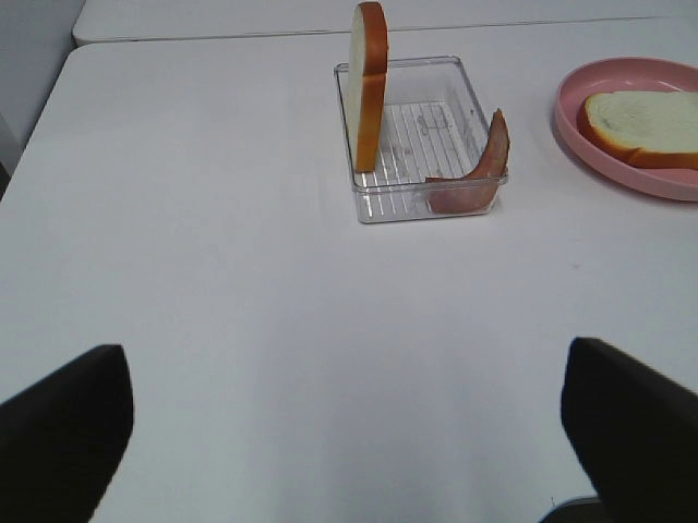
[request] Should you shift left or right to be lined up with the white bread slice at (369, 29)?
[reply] Right, no doubt.
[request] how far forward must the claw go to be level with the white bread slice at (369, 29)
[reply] Close to 378 millimetres.
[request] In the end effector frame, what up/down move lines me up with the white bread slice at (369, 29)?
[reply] Go 75 millimetres up.
